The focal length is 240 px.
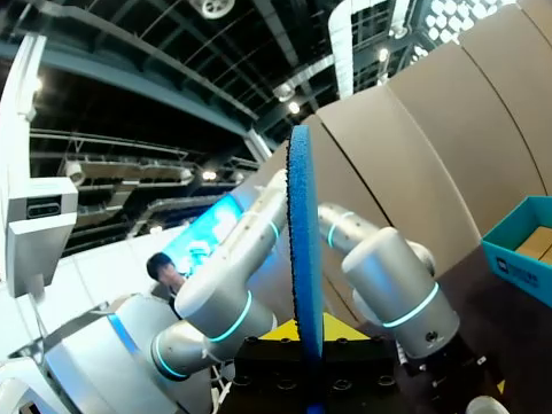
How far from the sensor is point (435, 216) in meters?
1.535

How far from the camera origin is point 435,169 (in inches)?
62.69

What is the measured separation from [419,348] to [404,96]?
1974mm

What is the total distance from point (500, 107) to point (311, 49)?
15.596 feet

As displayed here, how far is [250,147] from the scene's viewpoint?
623.2 cm

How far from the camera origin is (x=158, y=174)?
550.3cm

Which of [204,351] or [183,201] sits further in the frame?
[183,201]

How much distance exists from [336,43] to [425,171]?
13.176 feet

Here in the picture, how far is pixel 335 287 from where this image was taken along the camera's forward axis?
198.5cm

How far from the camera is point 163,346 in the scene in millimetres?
408

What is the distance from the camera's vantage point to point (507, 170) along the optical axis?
1242mm

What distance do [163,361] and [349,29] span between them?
210.68 inches

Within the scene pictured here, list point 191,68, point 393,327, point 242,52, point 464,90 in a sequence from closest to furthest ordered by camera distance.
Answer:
point 393,327, point 464,90, point 191,68, point 242,52

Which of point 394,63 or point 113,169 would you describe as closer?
point 113,169

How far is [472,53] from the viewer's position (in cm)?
114.0

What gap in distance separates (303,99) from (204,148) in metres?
2.832

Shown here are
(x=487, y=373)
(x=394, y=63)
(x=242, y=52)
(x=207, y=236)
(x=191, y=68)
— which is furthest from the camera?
(x=394, y=63)

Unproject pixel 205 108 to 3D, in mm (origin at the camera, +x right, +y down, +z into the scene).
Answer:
(-1601, -2173, 4892)

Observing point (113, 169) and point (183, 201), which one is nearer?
point (113, 169)

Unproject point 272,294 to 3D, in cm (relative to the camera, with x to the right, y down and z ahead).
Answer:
(-4.5, 75.8, 202.1)

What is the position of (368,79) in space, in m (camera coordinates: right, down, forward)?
(2.399, -3.592, 5.658)

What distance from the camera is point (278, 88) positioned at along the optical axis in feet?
17.392

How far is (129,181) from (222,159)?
253.6 cm
